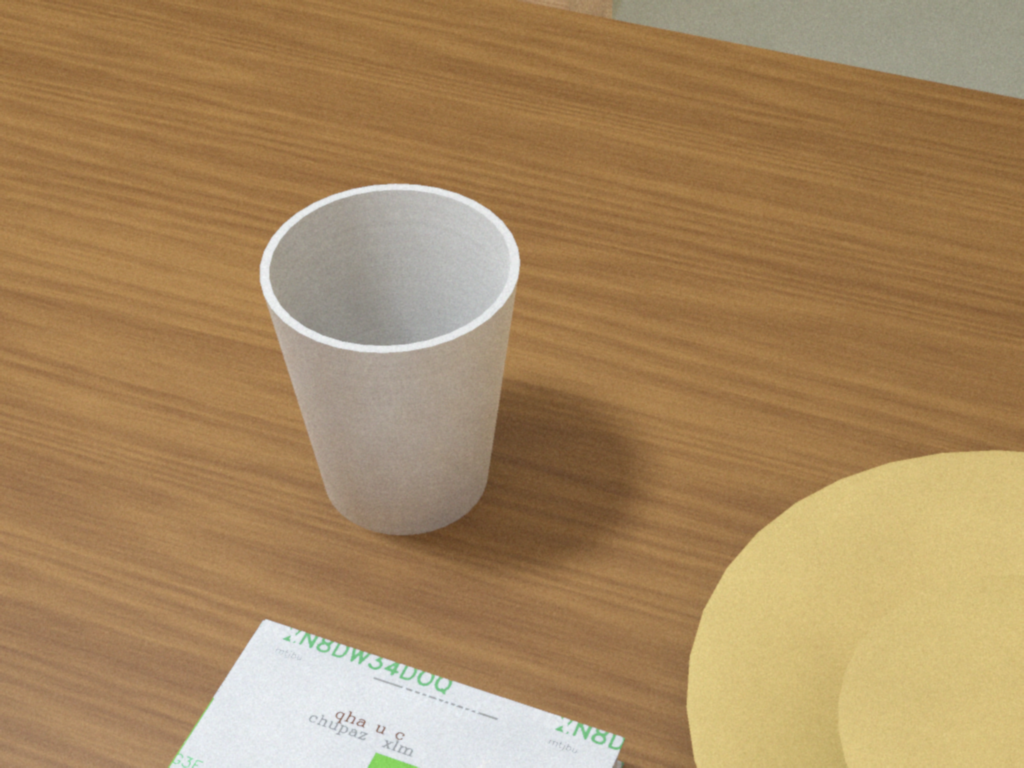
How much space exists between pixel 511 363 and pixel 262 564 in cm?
13.8

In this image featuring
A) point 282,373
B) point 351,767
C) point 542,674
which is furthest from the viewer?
point 282,373

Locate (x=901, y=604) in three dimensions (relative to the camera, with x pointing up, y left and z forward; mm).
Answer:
(-77, -136, 655)

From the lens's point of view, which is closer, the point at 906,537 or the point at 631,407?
the point at 906,537

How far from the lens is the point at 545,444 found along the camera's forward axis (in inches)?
28.31

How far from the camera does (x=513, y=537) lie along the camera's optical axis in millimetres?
685

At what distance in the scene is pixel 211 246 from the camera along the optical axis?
31.79 inches

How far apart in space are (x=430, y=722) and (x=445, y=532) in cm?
9.6

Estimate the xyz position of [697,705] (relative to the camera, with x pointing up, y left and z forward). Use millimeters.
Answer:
(-105, -60, 612)

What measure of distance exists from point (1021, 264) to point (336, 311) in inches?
11.74

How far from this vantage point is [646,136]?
860 millimetres

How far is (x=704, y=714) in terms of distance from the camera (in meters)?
0.609

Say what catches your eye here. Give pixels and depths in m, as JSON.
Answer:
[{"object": "cup", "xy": [397, 400], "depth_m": 0.625}]

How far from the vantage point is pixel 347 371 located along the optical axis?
0.616m

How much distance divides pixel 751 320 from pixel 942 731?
8.31 inches

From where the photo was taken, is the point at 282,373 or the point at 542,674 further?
the point at 282,373

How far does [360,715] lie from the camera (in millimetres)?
611

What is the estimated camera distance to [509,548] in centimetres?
68.1
